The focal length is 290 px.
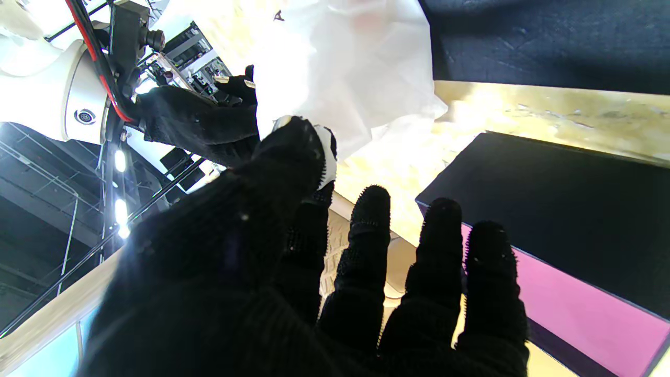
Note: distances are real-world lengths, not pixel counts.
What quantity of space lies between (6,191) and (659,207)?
5.015m

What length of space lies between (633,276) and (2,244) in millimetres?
4690

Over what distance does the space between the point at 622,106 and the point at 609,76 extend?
0.133ft

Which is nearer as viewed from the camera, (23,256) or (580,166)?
(580,166)

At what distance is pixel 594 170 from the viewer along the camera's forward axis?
149mm

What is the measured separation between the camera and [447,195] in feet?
0.607

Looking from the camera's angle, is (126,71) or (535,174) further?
(126,71)

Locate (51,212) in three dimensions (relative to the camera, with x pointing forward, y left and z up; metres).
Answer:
(3.478, 3.466, -0.236)

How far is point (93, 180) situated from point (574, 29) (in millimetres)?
5096

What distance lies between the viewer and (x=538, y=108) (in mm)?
167

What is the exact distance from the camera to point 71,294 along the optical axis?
3.131 ft

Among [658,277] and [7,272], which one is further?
[7,272]

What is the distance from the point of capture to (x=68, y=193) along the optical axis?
3.670 meters

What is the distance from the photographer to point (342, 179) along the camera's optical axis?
1.997 feet

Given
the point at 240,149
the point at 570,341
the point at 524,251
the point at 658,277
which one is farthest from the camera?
the point at 240,149

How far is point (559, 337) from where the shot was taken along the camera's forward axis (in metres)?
0.203

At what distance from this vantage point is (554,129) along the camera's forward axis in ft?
0.555

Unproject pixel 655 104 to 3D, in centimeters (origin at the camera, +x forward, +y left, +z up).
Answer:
(12.3, -14.3, 3.9)

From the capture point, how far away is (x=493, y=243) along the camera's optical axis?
4.35 inches

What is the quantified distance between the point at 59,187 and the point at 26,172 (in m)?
0.364

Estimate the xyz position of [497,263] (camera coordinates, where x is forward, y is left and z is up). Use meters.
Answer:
(0.108, -0.063, -0.027)

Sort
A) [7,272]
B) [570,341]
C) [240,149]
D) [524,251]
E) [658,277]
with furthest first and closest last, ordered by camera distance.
[7,272] → [240,149] → [570,341] → [524,251] → [658,277]

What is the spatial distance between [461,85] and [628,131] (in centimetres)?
9.4
